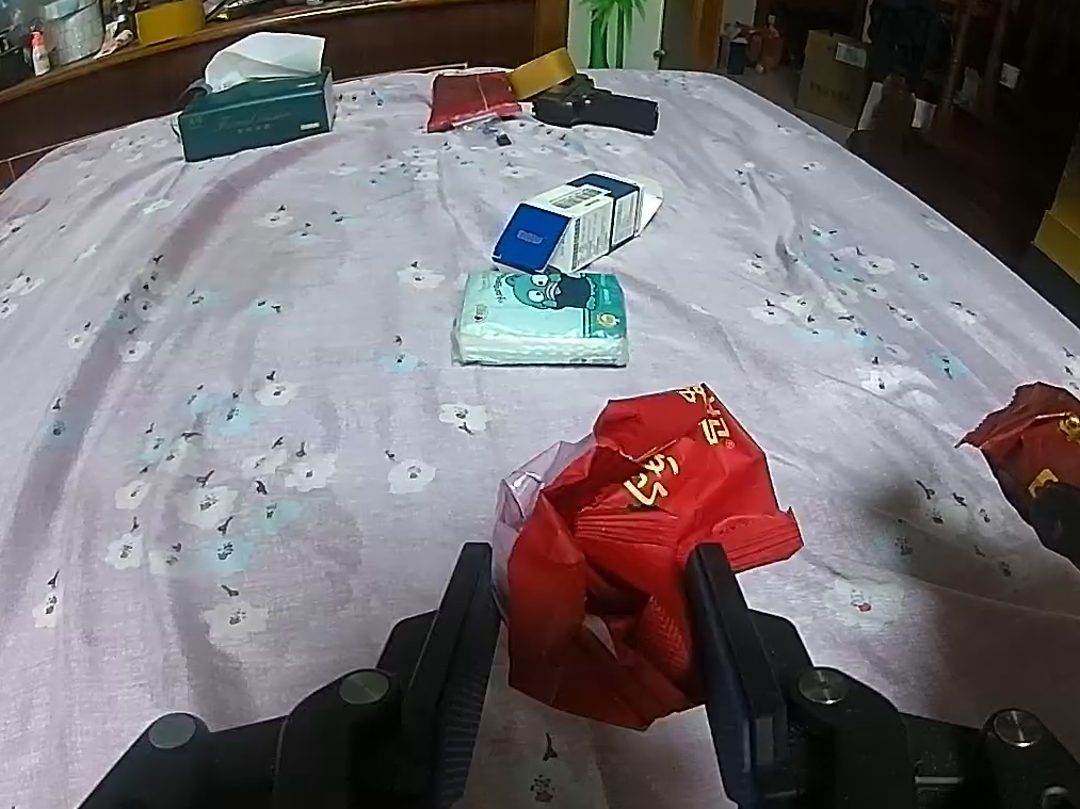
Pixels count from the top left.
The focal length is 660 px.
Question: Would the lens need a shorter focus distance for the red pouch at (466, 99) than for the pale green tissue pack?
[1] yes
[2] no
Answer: 2

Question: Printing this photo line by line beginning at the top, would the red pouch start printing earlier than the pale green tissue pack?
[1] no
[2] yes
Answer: 2

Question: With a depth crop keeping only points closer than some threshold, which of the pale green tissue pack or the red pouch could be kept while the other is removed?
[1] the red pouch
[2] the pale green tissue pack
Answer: 2

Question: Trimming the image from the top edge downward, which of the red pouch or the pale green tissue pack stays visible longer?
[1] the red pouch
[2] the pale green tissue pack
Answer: 2

